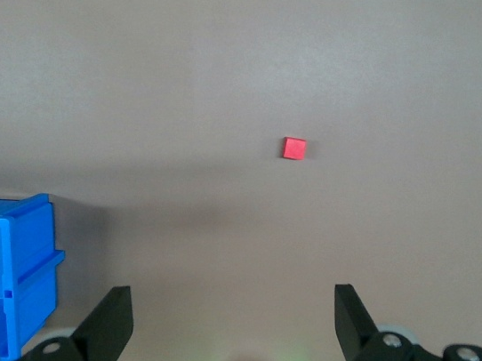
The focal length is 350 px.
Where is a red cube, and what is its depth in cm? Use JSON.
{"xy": [294, 146], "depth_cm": 62.1}
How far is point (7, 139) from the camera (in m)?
0.648
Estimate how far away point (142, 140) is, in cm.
64.6
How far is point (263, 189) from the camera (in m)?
0.660
